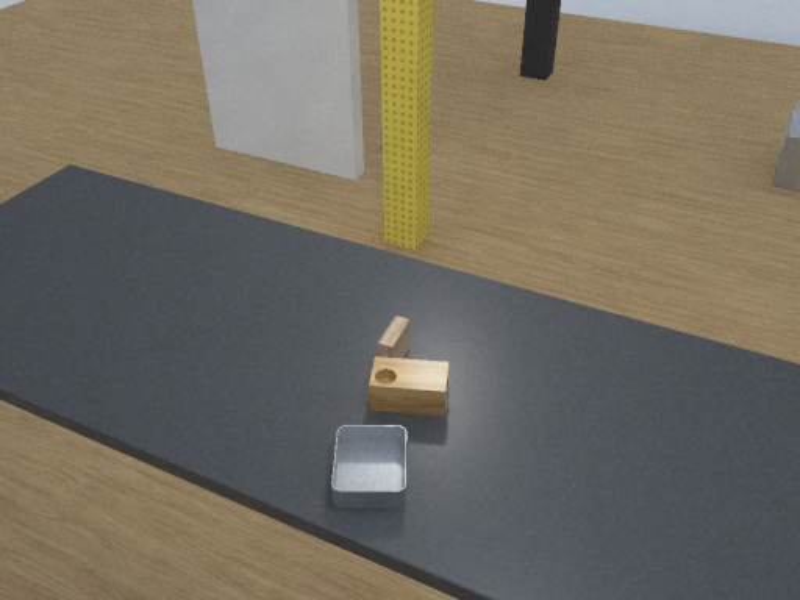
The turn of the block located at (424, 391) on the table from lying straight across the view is 7°.
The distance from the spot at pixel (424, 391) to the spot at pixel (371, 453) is 11 cm.
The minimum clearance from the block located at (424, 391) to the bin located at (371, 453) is 5 cm.
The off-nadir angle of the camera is 53°.
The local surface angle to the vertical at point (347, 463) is 89°.
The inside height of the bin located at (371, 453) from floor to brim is 3 cm.
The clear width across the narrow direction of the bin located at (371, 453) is 9 cm.
